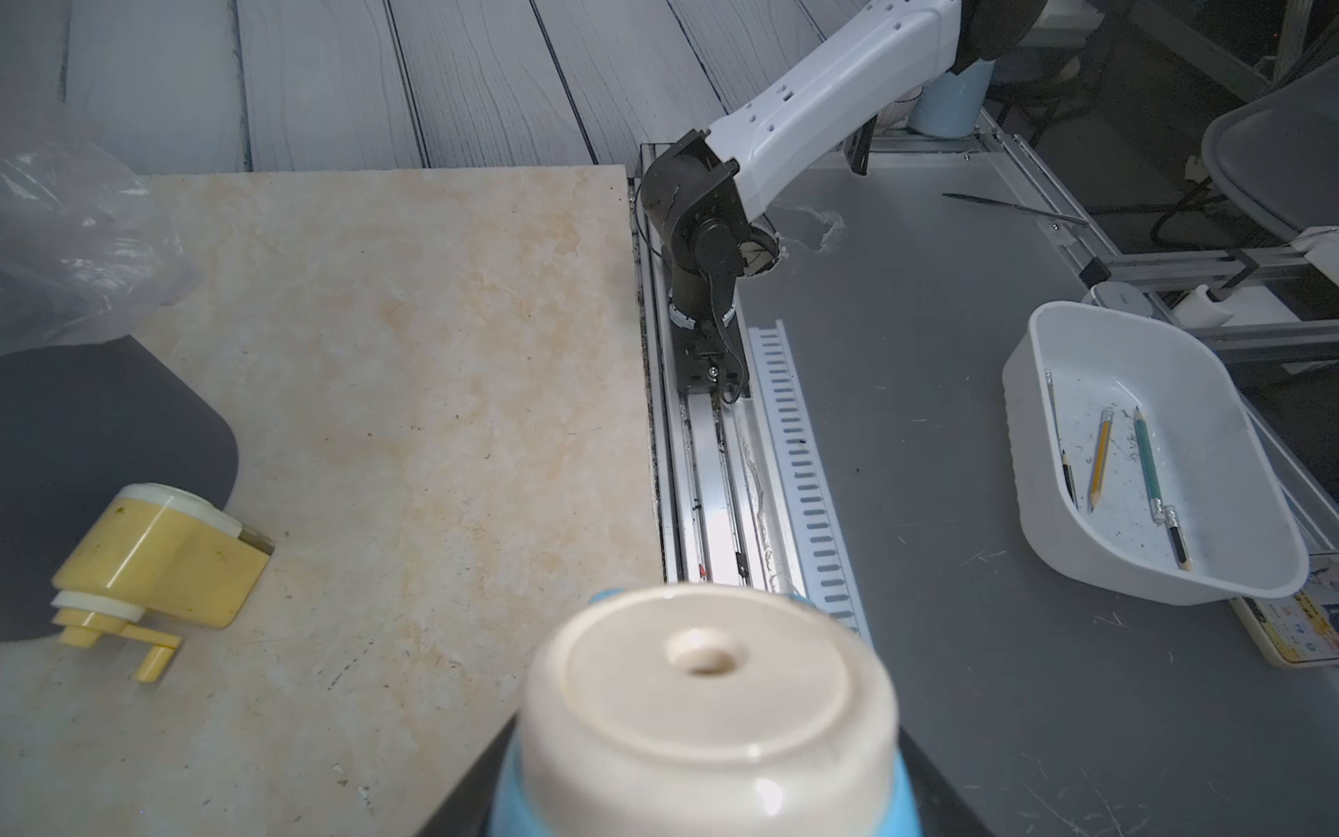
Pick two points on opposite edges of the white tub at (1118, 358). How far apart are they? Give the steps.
Actual span ≈ 24.2 cm
Opposite edges: (1139, 317), (1169, 603)
Span in the image = √((1169 − 1139)² + (603 − 317)²) = 288 px
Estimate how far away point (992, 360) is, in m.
0.481
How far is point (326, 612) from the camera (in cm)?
32.9
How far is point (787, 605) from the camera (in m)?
0.077
